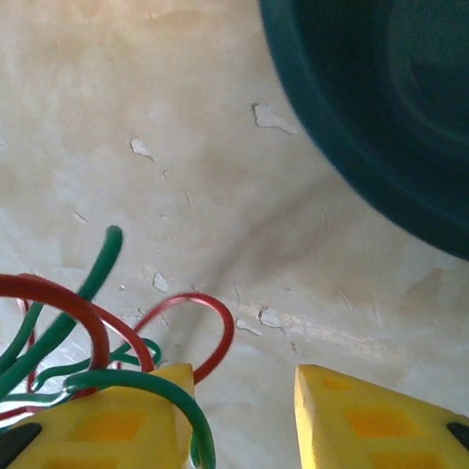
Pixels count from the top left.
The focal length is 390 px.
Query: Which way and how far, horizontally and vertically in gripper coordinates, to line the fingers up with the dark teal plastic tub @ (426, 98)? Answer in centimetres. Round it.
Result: Move the gripper 5 centimetres right and 6 centimetres up.
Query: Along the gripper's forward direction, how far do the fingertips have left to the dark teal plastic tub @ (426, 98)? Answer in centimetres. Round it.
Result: The dark teal plastic tub @ (426, 98): 5 centimetres.
